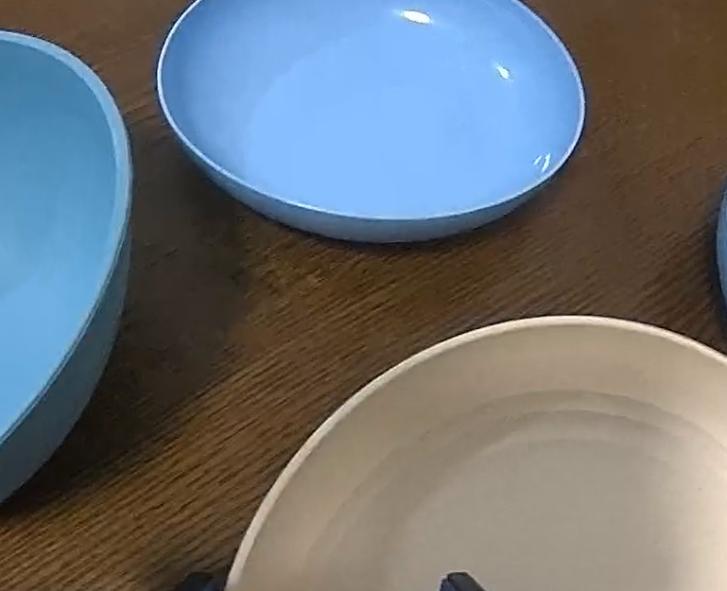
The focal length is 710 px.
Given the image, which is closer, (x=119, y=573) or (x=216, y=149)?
(x=119, y=573)

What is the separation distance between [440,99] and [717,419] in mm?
152

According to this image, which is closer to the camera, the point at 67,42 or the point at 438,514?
the point at 438,514

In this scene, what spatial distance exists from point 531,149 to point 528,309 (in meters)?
0.06

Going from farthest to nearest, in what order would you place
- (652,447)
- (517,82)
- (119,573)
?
1. (517,82)
2. (652,447)
3. (119,573)

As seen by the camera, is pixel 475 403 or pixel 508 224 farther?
pixel 508 224

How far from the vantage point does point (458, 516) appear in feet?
0.59

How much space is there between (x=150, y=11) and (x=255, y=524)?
0.24 metres

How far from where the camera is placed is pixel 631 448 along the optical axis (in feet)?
0.63

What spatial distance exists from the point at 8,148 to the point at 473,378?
0.15 metres

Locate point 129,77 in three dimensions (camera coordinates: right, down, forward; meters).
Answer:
(-0.092, -0.091, 0.266)

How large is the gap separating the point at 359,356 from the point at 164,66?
117 millimetres

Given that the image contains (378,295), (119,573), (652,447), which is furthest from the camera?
(378,295)

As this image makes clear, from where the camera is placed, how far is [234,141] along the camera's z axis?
238 millimetres

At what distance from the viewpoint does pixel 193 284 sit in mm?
218

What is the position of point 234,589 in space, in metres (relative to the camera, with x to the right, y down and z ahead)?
(-0.028, 0.064, 0.144)

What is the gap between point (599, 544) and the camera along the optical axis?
0.590 feet

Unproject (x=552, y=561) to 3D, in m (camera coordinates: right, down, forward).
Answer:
(0.052, 0.070, 0.176)

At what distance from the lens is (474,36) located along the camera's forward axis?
269 mm

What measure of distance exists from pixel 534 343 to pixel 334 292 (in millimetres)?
66

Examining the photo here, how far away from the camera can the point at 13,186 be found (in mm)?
198

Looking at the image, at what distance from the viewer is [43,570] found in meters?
0.17

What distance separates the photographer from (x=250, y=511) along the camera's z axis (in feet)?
0.60
